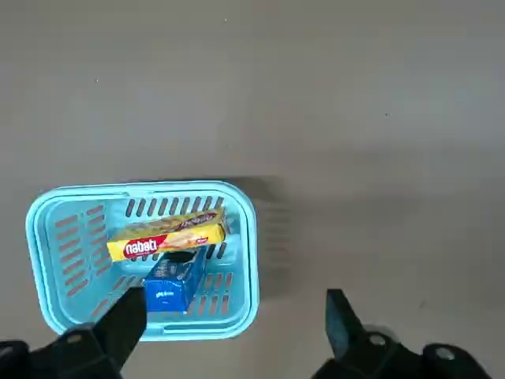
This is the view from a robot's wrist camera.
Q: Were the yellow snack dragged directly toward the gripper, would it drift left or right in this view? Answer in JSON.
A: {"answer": "right"}
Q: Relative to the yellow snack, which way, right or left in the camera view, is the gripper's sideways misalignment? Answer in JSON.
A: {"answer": "right"}
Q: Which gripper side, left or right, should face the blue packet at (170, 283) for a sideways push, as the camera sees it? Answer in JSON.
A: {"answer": "left"}
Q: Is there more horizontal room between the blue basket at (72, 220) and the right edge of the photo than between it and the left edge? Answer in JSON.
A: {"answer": "yes"}
